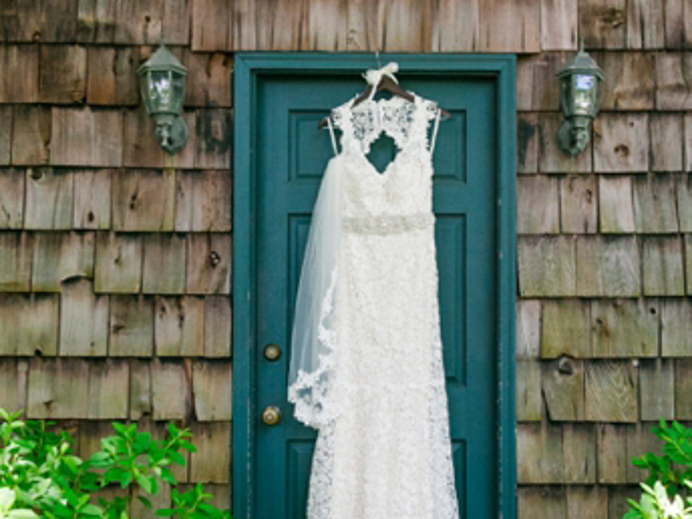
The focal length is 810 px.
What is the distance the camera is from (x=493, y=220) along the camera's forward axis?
280cm

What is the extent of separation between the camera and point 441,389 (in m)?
2.68

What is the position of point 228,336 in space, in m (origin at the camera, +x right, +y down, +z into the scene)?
(-0.39, 0.27, 2.79)

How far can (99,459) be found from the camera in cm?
236

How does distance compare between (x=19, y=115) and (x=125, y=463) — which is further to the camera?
(x=19, y=115)

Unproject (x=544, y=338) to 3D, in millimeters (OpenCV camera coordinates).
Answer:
(681, 273, 2694)

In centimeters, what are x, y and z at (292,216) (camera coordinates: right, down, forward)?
(-17, -15, 288)

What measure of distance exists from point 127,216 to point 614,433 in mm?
1813

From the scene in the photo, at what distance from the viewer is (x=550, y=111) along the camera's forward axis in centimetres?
277

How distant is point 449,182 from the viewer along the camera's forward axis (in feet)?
9.27

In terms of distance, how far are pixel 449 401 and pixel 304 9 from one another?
4.72 feet

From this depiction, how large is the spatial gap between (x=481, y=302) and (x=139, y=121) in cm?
133

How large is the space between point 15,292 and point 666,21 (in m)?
2.42

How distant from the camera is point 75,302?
2.86m

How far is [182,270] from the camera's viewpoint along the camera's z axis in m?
2.83

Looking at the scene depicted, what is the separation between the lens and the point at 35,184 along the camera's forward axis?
2.91m

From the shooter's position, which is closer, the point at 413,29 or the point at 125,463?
the point at 125,463

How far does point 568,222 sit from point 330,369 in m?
0.95

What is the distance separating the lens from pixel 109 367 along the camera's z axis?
9.29 ft

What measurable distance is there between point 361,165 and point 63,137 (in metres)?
1.02
